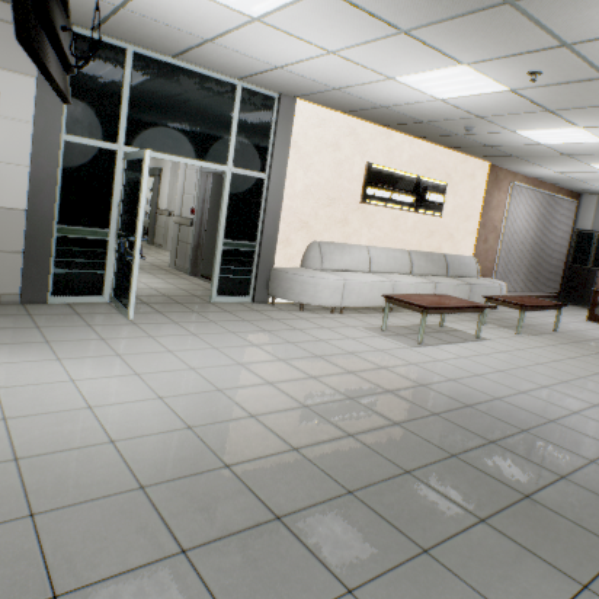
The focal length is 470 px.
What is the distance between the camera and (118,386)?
3583mm

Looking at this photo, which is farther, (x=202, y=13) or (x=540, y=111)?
(x=540, y=111)

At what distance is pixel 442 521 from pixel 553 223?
41.6 ft

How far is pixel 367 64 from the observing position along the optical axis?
17.0 feet

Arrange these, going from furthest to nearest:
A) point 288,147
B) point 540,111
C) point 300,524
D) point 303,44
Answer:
1. point 288,147
2. point 540,111
3. point 303,44
4. point 300,524

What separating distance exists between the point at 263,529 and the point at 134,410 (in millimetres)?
1405

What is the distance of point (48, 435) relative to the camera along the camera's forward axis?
9.03ft

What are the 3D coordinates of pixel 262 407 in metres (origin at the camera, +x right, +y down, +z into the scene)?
(-0.29, 0.81, 3.60)

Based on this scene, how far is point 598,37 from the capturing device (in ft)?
12.6

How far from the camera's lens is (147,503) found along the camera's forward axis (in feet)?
7.57

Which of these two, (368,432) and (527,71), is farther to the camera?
(527,71)

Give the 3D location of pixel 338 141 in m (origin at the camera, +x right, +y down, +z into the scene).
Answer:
(0.65, -2.73, 7.84)

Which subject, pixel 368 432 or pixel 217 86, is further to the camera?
pixel 217 86

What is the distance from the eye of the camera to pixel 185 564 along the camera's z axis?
6.48ft

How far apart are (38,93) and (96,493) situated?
184 inches

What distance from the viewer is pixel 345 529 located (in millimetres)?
2358

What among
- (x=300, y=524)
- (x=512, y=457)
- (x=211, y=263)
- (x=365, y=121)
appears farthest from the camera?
(x=211, y=263)

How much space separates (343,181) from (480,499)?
6228 mm

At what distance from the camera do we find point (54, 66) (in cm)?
250

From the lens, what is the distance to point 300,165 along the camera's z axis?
7.46m

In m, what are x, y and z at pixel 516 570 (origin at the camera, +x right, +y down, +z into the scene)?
(0.99, 1.24, 2.28)

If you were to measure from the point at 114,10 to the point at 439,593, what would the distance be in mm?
5480

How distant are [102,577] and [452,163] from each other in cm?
990
